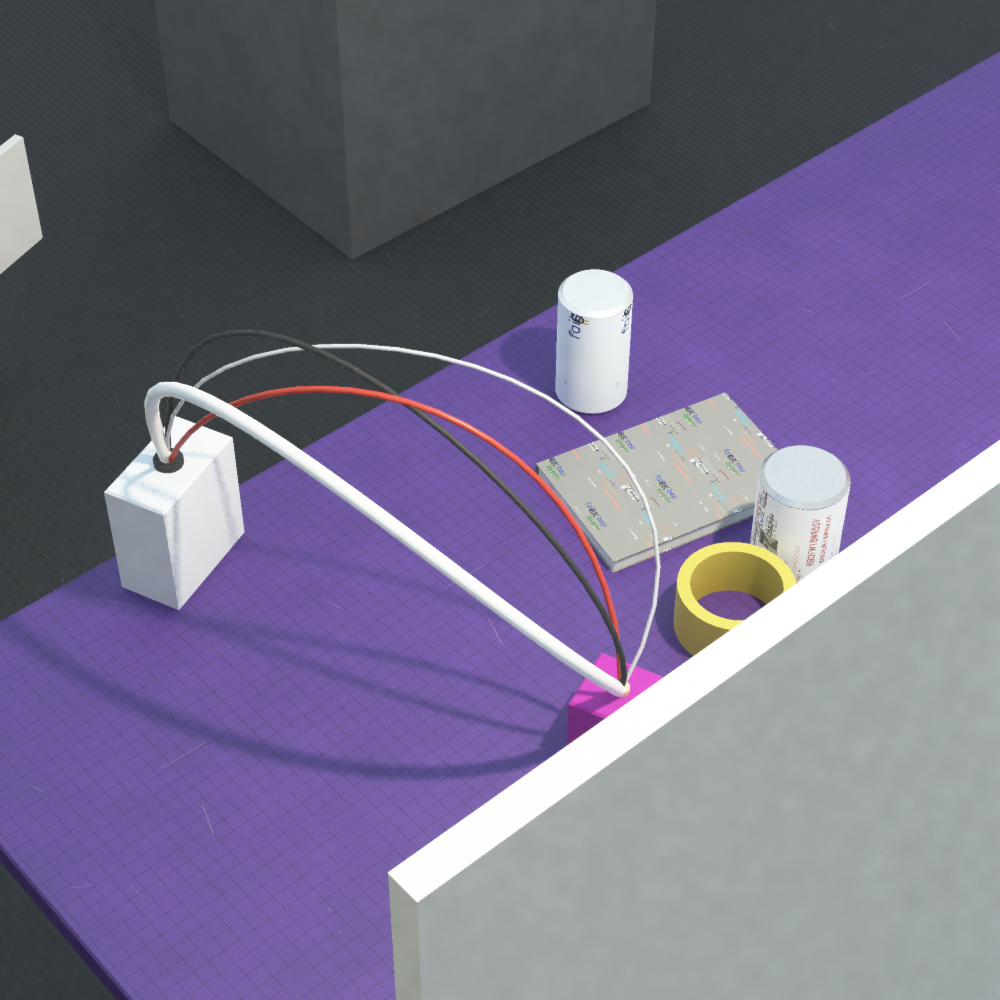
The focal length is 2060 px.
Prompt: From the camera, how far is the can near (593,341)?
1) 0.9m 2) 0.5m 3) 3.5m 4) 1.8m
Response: 4

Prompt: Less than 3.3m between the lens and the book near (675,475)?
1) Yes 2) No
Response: 1

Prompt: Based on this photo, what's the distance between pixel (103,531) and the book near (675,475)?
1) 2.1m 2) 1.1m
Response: 2

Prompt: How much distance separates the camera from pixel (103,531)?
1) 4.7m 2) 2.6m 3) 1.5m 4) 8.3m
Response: 2

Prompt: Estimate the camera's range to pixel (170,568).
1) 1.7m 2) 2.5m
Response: 1

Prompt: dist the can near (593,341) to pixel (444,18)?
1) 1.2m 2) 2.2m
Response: 1

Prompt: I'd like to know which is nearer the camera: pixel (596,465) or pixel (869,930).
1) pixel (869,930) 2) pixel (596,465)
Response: 1

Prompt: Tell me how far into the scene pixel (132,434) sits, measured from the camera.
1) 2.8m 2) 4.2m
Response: 1

